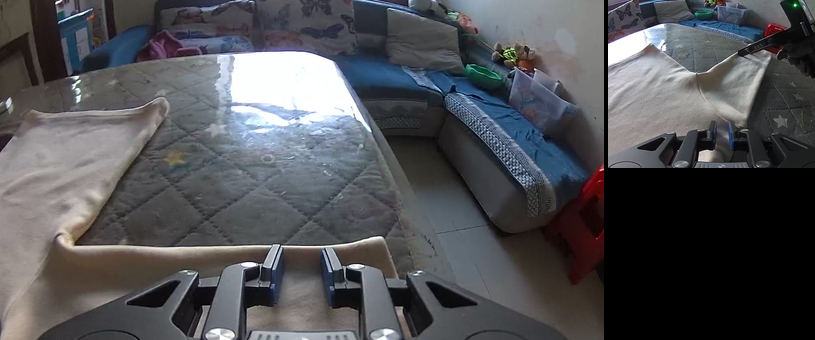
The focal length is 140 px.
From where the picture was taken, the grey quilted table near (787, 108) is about 0.209 m away.
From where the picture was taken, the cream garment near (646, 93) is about 0.214 m away.
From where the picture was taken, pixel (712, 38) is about 0.445 m away.
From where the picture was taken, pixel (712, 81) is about 0.244 m away.
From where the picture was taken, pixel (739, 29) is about 1.658 m away.
